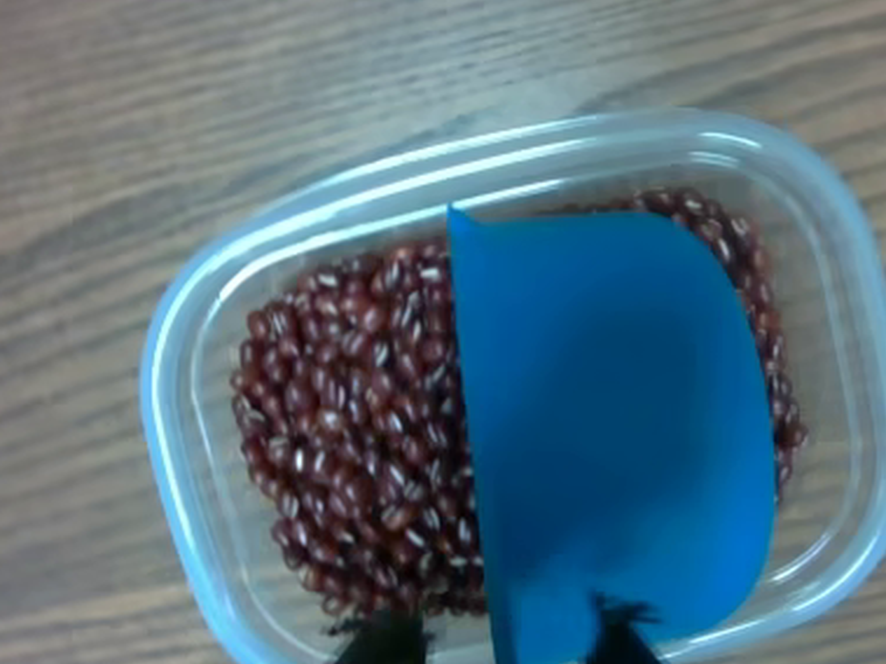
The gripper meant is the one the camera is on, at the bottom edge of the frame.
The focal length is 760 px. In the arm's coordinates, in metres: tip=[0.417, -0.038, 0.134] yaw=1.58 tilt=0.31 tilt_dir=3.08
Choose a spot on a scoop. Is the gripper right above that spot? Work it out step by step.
Scoop: at (618, 410)
Where the gripper would land: (507, 430)
Error right in the picture: about 0.016 m
Error up in the picture: about 0.027 m
Picture right, in the arm's axes = (cos(yaw), sin(yaw)) = (cos(1.58), sin(1.58)) = (-0.009, 1.000)
Picture up, in the arm's axes = (-sin(yaw), cos(yaw)) = (-1.000, -0.009)
Move = error right * picture right + error up * picture up = 0.016 * (-0.009, 1.000) + 0.027 * (-1.000, -0.009) = (-0.027, 0.016) m
New position = tip + move = (0.417, -0.038) + (-0.027, 0.016) = (0.390, -0.022) m
Length of the move = sqrt((-0.027)^2 + 0.016^2) = 0.031 m
Lined up (within 0.02 m)? 0.031 >= 0.02, so no
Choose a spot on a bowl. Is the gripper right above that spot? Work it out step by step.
Bowl: at (576, 162)
Where the gripper would land: (507, 430)
Error right in the picture: about 0.014 m
Error up in the picture: about 0.071 m
Picture right, in the arm's axes = (cos(yaw), sin(yaw)) = (cos(1.58), sin(1.58)) = (-0.009, 1.000)
Picture up, in the arm's axes = (-sin(yaw), cos(yaw)) = (-1.000, -0.009)
Move = error right * picture right + error up * picture up = 0.014 * (-0.009, 1.000) + 0.071 * (-1.000, -0.009) = (-0.071, 0.013) m
New position = tip + move = (0.417, -0.038) + (-0.071, 0.013) = (0.346, -0.025) m
Length of the move = sqrt((-0.071)^2 + 0.013^2) = 0.072 m
Lined up (within 0.02 m)? 0.072 >= 0.02, so no
